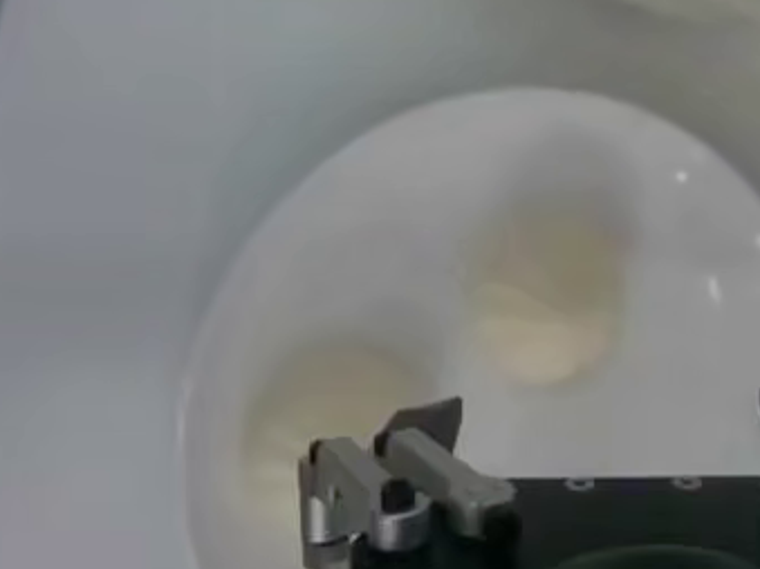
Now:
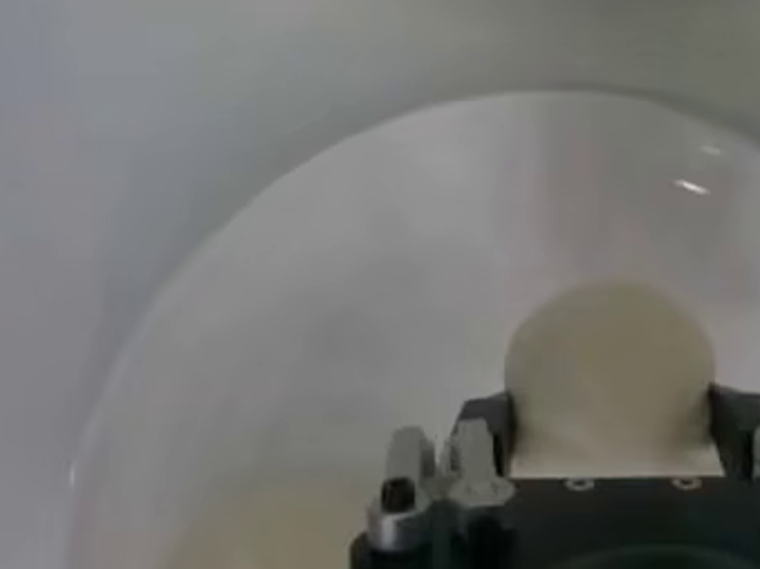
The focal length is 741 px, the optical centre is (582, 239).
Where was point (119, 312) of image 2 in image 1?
[231, 213]
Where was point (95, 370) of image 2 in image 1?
[207, 255]
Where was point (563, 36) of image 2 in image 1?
[578, 51]
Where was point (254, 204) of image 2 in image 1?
[353, 144]
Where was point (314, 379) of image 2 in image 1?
[374, 280]
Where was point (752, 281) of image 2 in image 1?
[694, 247]
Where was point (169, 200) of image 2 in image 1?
[277, 134]
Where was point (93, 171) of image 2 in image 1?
[223, 105]
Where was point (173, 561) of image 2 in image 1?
[255, 403]
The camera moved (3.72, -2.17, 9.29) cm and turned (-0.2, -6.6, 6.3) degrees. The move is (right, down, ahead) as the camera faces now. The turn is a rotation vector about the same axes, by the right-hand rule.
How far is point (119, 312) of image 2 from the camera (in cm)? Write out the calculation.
Match in image 1: (231, 213)
Lens distortion: small
Without the rotation = (231, 213) rotated by (0.2, 6.6, -6.3) degrees = (330, 244)
Shift in x = 330 - 119 = 211 px
Pixels from centre = 330 - 582 = -252 px
Depth = (focal length * move right - pixels from centre * move ahead) / shift = (741 * 3.72 - (-252) * 9.29) / 211 = (2756.52 - (-2341.08)) / 211 = 5097.6 / 211 = 24.2 cm
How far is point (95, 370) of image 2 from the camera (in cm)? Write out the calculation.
Match in image 1: (207, 255)
Lens distortion: small
Without the rotation = (207, 255) rotated by (0.2, 6.6, -6.3) degrees = (312, 286)
Shift in x = 312 - 95 = 217 px
Pixels from centre = 312 - 582 = -270 px
Depth = (focal length * move right - pixels from centre * move ahead) / shift = (741 * 3.72 - (-270) * 9.29) / 217 = (2756.52 - (-2508.3)) / 217 = 5264.82 / 217 = 24.3 cm
